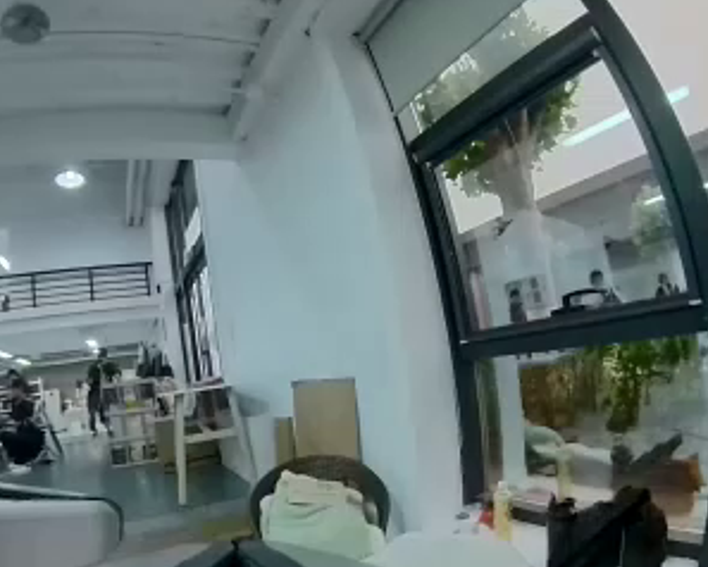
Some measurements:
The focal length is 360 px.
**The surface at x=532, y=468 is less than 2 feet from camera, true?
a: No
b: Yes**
a

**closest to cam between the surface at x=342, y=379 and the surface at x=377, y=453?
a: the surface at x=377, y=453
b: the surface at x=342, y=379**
a

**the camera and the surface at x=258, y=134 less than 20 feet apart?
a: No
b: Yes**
b

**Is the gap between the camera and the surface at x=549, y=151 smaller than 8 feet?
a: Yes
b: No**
a

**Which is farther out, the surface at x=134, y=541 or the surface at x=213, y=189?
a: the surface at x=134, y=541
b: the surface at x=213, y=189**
b

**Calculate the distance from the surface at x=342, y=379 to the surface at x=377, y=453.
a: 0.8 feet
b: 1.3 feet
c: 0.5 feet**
b

